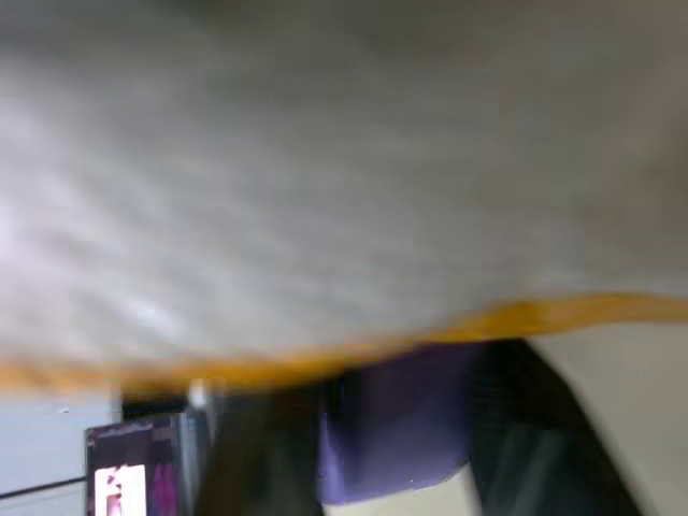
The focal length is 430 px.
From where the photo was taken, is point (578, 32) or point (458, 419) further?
point (458, 419)

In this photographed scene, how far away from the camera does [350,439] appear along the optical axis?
0.073 meters

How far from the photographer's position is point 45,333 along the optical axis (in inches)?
2.26

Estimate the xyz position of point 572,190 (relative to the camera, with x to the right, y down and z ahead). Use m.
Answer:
(0.030, -0.009, 0.054)

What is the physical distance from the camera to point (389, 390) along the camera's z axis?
0.227 feet

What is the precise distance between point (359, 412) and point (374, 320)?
19mm

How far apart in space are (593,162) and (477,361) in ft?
0.113

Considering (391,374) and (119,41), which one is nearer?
(119,41)

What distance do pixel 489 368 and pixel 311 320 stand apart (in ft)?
0.100

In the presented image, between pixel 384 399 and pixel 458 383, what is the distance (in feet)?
0.041

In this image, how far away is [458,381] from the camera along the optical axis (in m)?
0.069

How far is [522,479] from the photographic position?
0.062 m

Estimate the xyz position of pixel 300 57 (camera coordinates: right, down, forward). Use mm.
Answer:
(-5, -21, 44)

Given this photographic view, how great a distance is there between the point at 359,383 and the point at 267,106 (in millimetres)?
45

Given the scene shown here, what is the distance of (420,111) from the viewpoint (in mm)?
48

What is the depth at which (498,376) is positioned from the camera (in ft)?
0.220

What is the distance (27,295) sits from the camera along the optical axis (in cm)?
5.5

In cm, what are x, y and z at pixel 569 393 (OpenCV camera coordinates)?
(3.4, 2.1, 6.4)

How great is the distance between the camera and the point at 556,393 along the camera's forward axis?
6.4cm

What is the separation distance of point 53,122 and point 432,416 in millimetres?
67

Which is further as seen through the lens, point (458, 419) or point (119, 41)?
point (458, 419)
